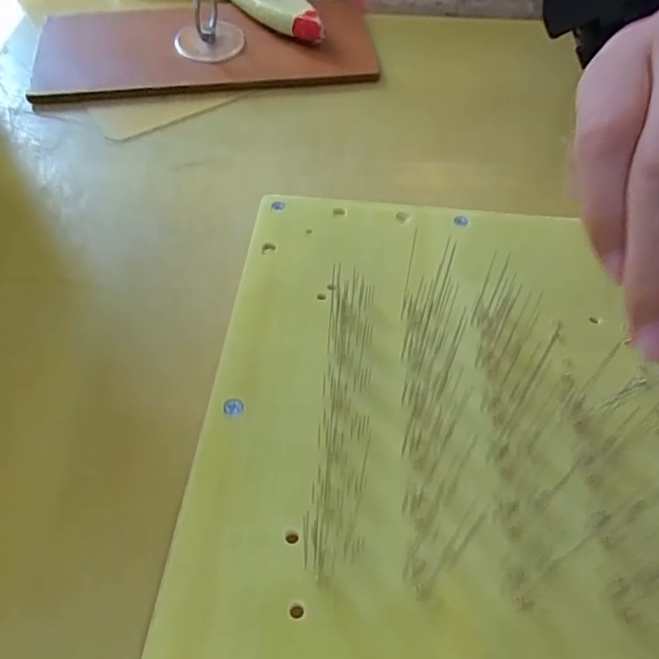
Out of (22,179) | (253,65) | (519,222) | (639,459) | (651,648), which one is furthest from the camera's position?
(253,65)

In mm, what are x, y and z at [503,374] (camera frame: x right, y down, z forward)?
(50, 14, 158)

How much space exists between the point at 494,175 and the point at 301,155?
3.82 inches

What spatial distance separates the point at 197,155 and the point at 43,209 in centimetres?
7.8

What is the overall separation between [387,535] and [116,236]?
18.8 cm

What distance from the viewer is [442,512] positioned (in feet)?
0.424

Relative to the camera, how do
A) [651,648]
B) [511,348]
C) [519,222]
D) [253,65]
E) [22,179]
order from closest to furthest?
[651,648] → [511,348] → [519,222] → [22,179] → [253,65]

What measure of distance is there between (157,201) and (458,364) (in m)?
0.173

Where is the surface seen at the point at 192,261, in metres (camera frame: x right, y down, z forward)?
(-0.061, -0.029, 0.241)

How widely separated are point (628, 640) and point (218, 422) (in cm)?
10.8

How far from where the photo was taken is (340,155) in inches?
11.02

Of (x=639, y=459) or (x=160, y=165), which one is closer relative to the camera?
(x=639, y=459)

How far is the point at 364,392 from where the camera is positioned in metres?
0.152

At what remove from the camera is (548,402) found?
15.3cm

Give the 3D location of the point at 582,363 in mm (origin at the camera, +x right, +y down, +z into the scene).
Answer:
(75, 11, 163)

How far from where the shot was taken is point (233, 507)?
128mm

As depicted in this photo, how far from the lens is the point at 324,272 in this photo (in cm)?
18.5

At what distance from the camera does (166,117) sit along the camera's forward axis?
290mm

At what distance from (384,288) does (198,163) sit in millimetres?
144

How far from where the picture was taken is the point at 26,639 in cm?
15.3

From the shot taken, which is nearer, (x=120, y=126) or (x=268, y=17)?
(x=120, y=126)

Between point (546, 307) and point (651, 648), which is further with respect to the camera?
point (546, 307)

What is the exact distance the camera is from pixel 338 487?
132 millimetres
